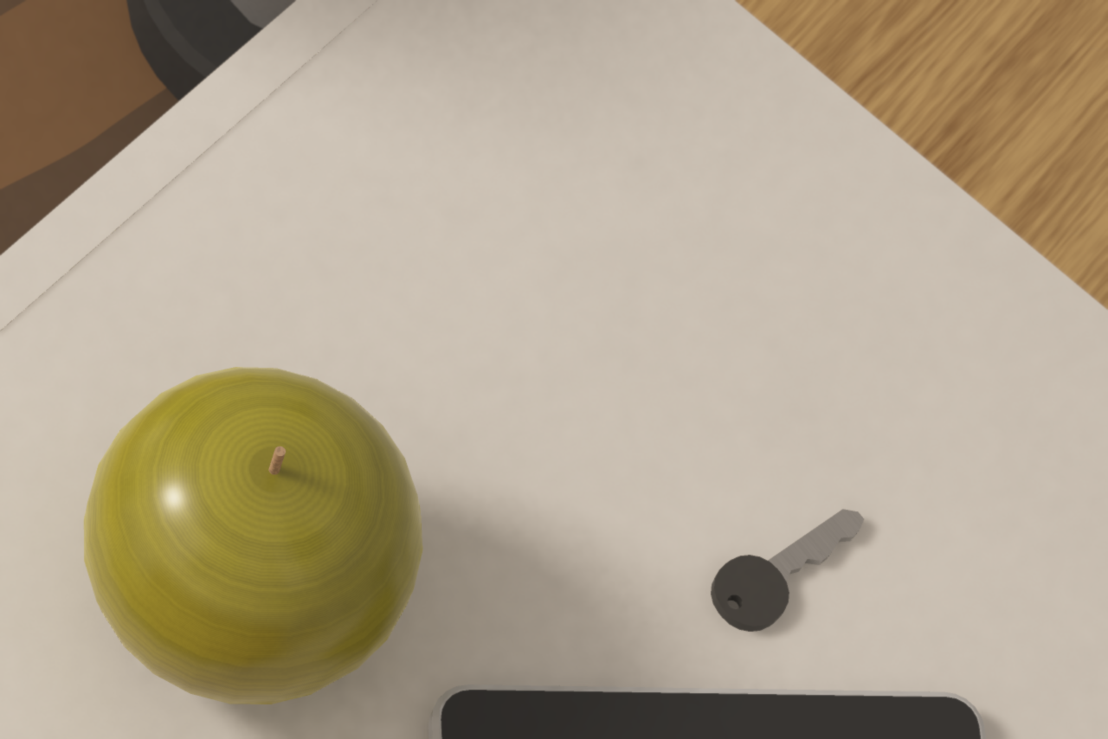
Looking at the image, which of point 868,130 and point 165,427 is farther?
point 868,130

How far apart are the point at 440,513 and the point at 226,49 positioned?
1.336 feet

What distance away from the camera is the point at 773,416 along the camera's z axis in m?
0.934

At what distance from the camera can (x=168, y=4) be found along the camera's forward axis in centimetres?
127.2

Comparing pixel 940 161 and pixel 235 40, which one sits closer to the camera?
pixel 235 40

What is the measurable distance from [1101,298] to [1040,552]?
1.361 metres

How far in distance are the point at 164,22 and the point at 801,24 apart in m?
1.096

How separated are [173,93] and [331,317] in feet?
1.277

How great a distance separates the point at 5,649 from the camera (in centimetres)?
86.1

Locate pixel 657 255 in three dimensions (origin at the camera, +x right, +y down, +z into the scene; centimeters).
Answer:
(2.8, -3.1, 94.9)

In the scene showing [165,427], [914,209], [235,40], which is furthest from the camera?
[235,40]

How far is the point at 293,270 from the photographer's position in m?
0.924

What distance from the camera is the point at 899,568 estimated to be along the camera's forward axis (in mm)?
921

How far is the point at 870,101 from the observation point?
90.65 inches

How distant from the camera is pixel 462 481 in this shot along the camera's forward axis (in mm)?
907

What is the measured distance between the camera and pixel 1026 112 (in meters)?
2.324

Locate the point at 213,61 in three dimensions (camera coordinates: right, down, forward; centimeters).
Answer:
(-12.2, -11.1, 126.5)

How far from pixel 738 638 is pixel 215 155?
189mm

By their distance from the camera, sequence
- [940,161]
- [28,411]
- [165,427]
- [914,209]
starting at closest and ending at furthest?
[165,427] < [28,411] < [914,209] < [940,161]

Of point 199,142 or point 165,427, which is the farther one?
point 199,142

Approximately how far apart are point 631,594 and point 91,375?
0.488ft

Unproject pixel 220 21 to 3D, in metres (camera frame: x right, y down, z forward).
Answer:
(-0.121, -0.126, 1.273)

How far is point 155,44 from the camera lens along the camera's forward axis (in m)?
1.281
